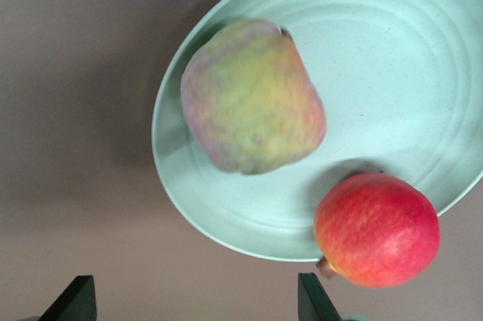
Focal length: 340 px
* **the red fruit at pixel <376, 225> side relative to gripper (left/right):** right
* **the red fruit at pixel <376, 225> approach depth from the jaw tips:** 2.8 cm
